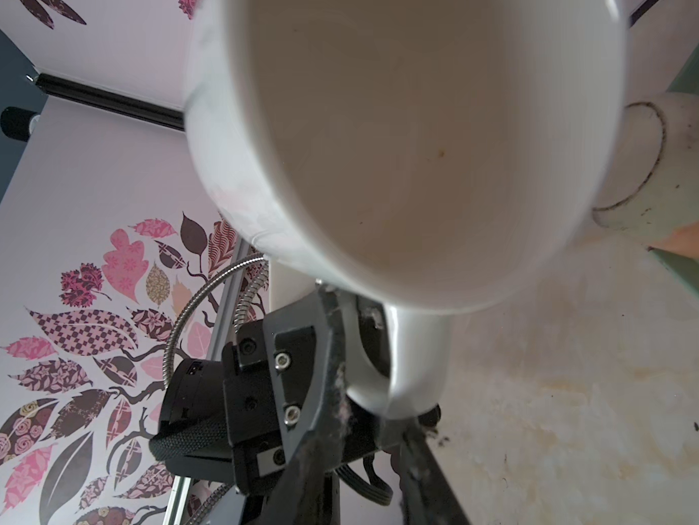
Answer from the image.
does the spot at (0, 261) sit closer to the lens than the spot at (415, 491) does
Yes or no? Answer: No.
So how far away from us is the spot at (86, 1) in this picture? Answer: 57.0 cm.
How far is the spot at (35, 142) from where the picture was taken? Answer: 75.3 cm.
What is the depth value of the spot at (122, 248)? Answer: 74.1 cm.
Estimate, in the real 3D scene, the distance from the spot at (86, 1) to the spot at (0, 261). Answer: 50.0 cm.
